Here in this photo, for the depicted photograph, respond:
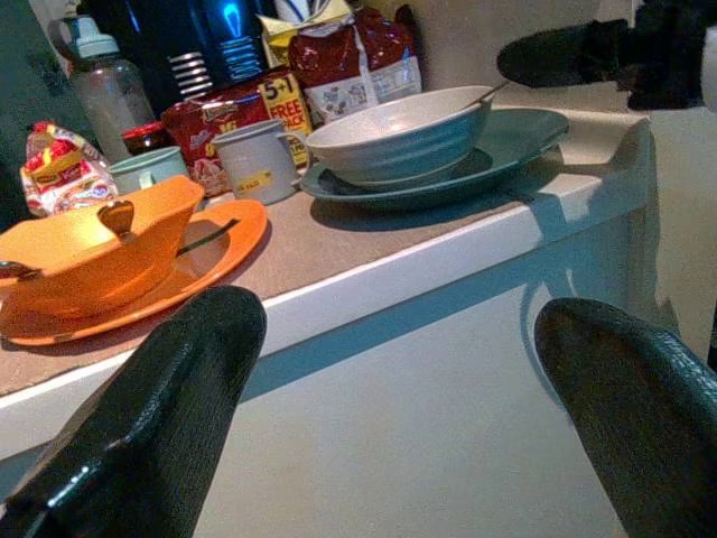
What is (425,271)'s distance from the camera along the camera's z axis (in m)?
0.320

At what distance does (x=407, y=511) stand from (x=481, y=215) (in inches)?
11.45

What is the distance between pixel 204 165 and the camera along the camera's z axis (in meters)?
0.583

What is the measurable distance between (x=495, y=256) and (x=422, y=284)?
0.059 meters

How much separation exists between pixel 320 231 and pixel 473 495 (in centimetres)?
30.3

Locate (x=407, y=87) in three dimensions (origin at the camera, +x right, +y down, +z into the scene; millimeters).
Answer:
(59, -241, 605)

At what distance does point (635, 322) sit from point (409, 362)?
0.290 meters

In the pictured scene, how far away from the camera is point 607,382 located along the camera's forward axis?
0.256 feet

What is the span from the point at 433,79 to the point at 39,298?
52.0 cm

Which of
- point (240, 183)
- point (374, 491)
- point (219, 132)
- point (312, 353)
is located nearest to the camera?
point (312, 353)

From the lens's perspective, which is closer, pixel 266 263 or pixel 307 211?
pixel 266 263

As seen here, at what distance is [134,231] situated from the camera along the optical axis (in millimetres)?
284

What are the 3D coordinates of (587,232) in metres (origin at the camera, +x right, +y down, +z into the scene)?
(0.179, -0.030, 0.363)

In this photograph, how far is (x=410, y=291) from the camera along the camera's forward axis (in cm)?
32.2

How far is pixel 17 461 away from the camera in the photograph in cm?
28.5

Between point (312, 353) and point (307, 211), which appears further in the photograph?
point (307, 211)

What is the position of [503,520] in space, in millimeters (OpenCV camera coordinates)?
(150, 268, 486)

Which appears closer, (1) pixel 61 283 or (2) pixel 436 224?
(1) pixel 61 283

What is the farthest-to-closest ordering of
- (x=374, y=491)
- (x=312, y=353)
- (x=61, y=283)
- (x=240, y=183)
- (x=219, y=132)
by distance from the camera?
(x=219, y=132), (x=240, y=183), (x=374, y=491), (x=312, y=353), (x=61, y=283)

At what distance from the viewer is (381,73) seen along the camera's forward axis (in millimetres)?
592

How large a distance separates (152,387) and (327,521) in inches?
15.85

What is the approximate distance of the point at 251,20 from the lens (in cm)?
71.9

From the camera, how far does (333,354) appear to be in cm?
33.8
